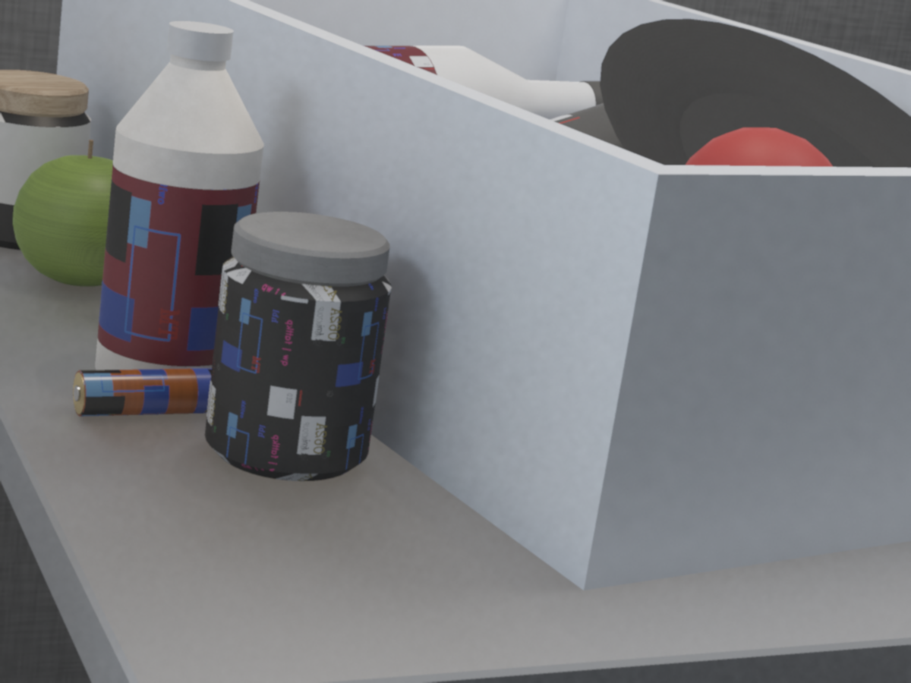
(1) Measure how far the battery @ (141, 391) and the jar @ (298, 345) are from each other. (Unit: cm) Tell me briefly.
Solution: About 10.1 centimetres.
(2) Measure how far the surface at (746, 20) and the bottle @ (176, 207) are from each other. (Unit: cm) Tell me briefly.
Solution: About 92.2 centimetres.
(3) Measure how far the surface at (770, 423) and the surface at (275, 214) are from each other. (Unit: cm) Tell me briefly.
Solution: About 23.4 centimetres.
(4) Measure how far the surface at (687, 277) and the surface at (596, 83) are from each other. (Unit: cm) Tell me briefly.
Solution: About 53.4 centimetres.
(5) Measure how far the surface at (709, 450) and the surface at (877, 50) are from each other. (Unit: cm) Tell me briefly.
Solution: About 106.7 centimetres.
